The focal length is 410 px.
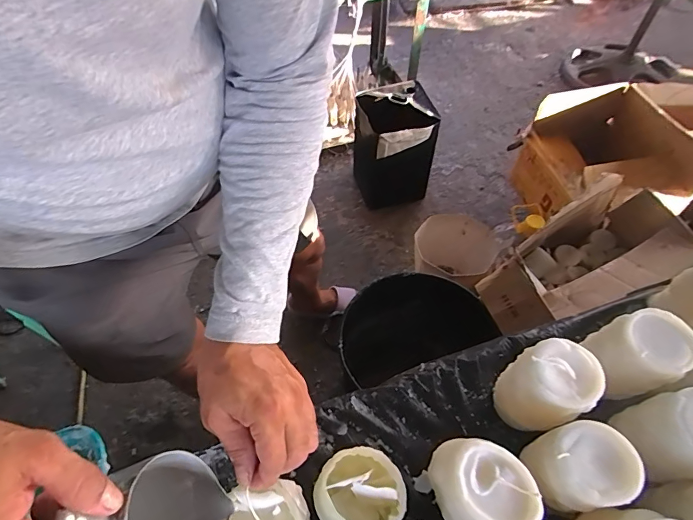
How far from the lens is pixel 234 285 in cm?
33.6

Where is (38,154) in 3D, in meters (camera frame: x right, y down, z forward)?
(-0.182, -0.062, 0.226)

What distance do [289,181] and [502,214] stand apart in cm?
126.4

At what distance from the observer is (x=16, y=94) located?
0.619 ft

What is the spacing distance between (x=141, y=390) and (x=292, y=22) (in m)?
1.087

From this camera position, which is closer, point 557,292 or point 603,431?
point 603,431

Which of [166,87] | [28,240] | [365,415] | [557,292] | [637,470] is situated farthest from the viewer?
[557,292]

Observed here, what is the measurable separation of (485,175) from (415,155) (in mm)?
296

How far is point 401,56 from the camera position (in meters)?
1.951

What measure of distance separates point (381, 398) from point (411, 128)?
3.127 feet

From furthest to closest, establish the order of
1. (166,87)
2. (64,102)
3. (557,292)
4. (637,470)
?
(557,292) → (637,470) → (166,87) → (64,102)

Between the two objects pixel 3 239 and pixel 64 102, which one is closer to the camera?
pixel 64 102

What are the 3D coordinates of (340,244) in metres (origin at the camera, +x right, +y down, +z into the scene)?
(-0.026, -0.052, 1.372)

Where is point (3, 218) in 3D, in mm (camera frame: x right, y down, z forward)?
(-258, -31, 287)

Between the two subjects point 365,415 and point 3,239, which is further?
point 365,415

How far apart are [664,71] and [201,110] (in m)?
1.975

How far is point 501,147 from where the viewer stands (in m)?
1.589

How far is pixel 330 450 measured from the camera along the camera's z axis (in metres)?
0.423

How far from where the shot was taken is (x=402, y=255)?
4.482ft

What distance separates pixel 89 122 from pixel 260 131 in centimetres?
13.9

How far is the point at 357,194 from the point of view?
149.5 centimetres

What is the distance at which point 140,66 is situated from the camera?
237 mm

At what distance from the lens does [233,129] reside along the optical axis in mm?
348
